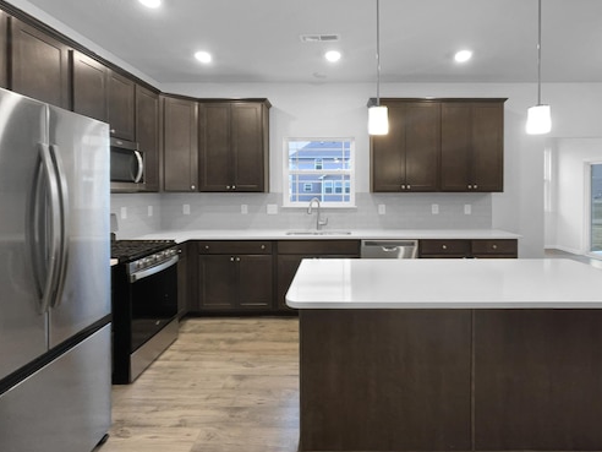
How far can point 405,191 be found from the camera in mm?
5400

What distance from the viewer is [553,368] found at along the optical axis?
229 centimetres

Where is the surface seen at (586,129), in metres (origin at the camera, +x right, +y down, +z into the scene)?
(3.30, -1.11, 5.70)

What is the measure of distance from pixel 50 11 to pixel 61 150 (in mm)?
2188

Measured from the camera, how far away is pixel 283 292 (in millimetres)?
5166

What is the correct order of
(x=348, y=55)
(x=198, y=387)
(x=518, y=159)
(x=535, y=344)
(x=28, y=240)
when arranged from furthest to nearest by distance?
(x=518, y=159) → (x=348, y=55) → (x=198, y=387) → (x=535, y=344) → (x=28, y=240)

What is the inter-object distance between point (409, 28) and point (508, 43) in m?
0.98

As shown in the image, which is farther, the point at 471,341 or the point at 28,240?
the point at 471,341

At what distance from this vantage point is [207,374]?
3.57 metres

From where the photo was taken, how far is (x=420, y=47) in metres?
4.44

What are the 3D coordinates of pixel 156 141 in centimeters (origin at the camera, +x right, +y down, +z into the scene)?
(-142, -82, 497)

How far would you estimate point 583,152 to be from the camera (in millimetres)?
9349

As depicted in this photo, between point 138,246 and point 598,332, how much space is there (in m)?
3.20

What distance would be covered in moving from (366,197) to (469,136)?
4.28ft

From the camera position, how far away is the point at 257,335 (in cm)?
458

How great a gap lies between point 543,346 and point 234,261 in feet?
11.1

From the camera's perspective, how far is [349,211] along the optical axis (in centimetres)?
582

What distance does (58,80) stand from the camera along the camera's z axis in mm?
3261

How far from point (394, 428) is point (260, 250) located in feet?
9.84

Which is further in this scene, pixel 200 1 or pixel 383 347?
pixel 200 1

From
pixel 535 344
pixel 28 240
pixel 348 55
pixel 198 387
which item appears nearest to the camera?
pixel 28 240

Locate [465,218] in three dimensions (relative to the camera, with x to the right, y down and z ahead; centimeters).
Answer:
(191, -8, 573)

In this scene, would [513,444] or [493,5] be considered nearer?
[513,444]
